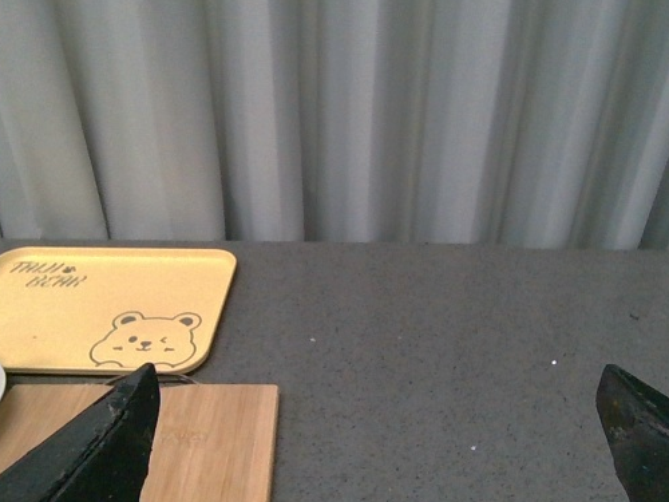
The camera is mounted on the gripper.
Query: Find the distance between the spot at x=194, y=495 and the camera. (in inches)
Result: 14.6 in
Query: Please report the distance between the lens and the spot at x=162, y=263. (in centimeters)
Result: 68.8 cm
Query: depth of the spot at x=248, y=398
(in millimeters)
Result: 456 mm
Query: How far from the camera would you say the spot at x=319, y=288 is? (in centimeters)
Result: 64.2 cm
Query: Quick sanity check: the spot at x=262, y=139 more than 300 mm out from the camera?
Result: Yep
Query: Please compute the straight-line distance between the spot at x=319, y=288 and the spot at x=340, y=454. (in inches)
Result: 9.8 in
